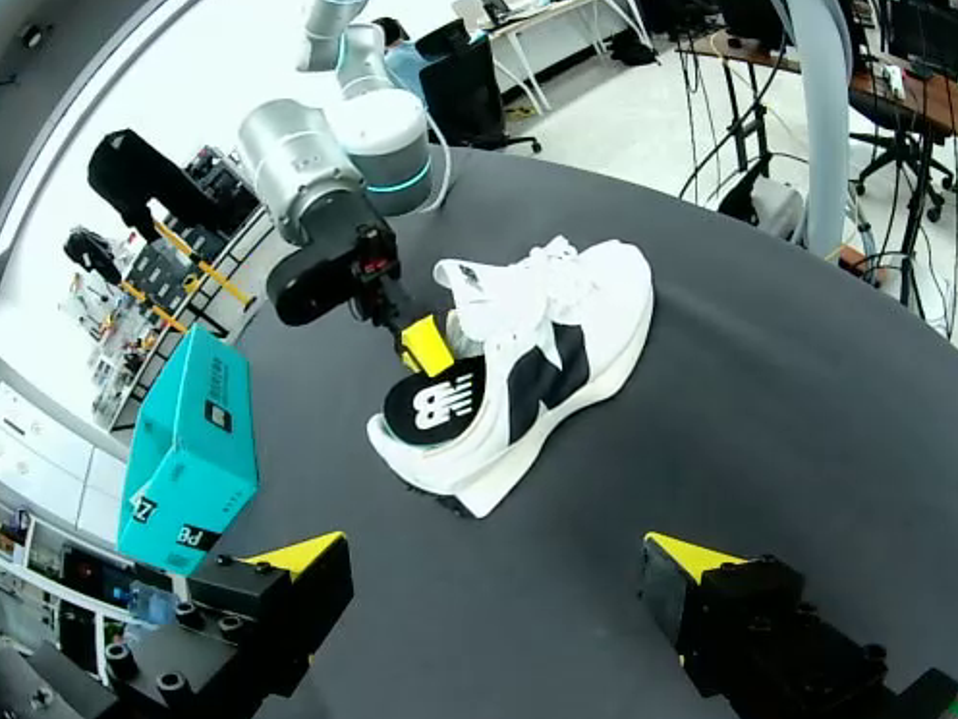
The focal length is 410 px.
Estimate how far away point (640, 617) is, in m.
0.240
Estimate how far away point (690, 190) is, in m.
1.473
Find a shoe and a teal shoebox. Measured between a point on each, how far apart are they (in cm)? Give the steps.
Shoe: pixel (553, 327), depth ≈ 31.6 cm
Teal shoebox: pixel (194, 474), depth ≈ 45.1 cm
Offset across the image ≈ 50.1 cm
Depth offset = 45.1 − 31.6 = 13.5 cm
Straight-line distance = √(offset across the image² + depth offset²) = √(50.1² + 13.5²) = 51.9 cm
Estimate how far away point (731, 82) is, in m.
0.775
